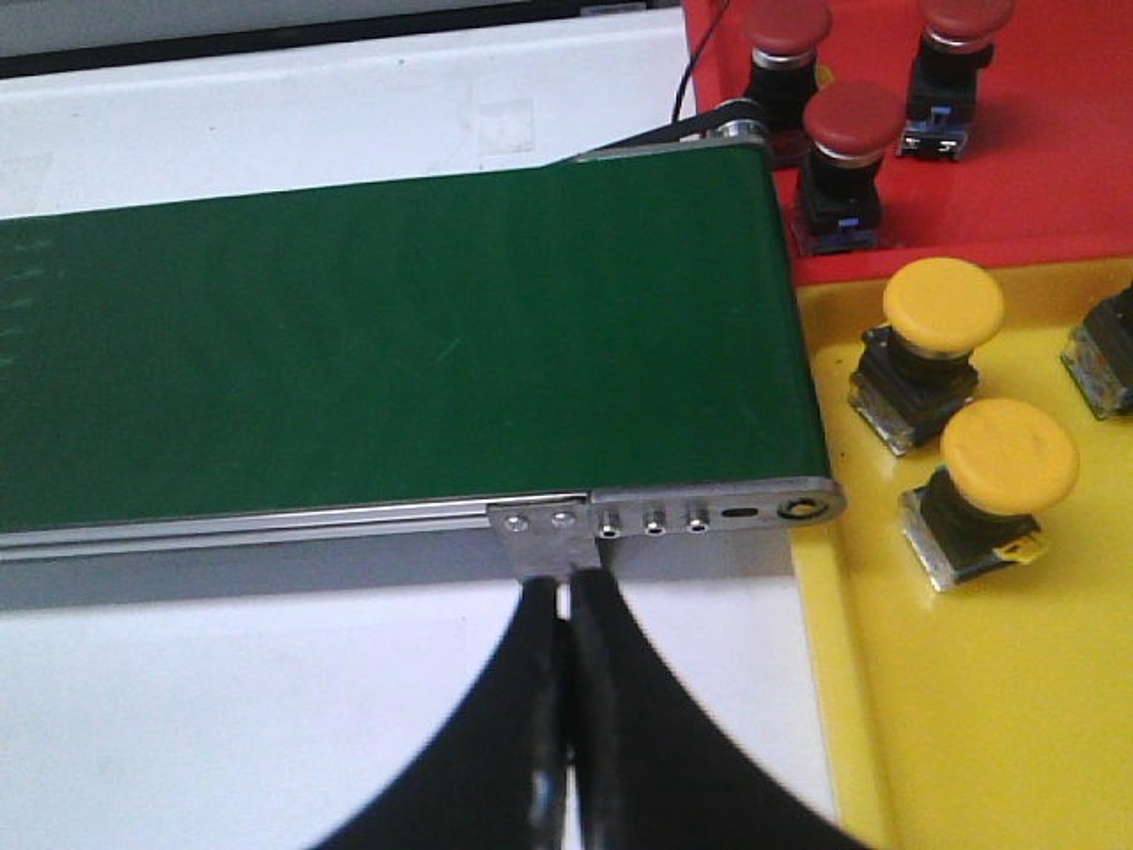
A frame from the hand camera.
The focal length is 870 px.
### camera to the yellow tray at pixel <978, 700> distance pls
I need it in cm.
29.9

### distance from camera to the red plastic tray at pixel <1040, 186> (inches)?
16.1

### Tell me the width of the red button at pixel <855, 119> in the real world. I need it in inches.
1.4

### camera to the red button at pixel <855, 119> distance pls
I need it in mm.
337

